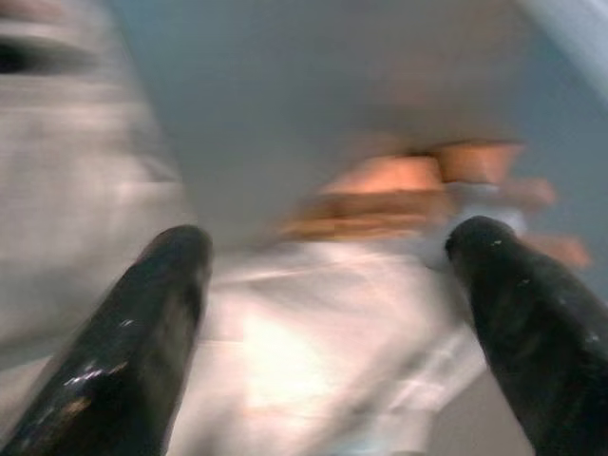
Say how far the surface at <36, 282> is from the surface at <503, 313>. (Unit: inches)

Around 39.0 inches

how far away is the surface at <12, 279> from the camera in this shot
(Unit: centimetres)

Around 82.3 centimetres

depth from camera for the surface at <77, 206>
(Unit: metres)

Around 0.892 metres

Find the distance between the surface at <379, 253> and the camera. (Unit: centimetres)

Around 91.1 centimetres

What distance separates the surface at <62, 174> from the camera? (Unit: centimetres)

Around 89.0 centimetres

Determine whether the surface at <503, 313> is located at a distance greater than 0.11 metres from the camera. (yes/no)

No

